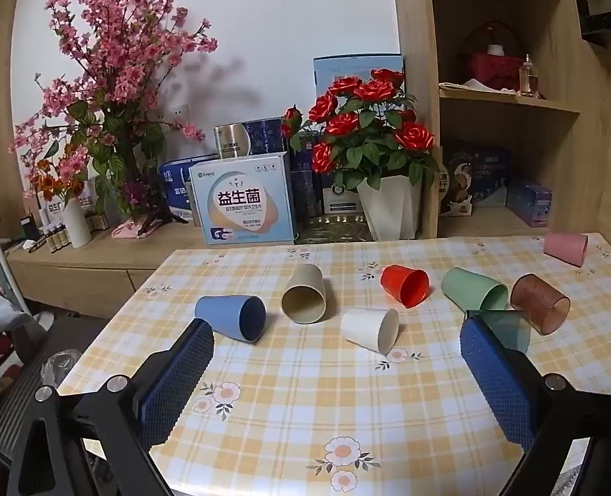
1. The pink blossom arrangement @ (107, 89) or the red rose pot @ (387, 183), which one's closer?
red rose pot
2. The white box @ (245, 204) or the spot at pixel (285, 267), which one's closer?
spot at pixel (285, 267)
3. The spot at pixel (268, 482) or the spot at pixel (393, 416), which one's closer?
spot at pixel (268, 482)
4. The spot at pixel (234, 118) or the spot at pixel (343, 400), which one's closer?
spot at pixel (343, 400)
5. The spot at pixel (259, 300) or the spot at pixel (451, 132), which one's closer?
spot at pixel (259, 300)
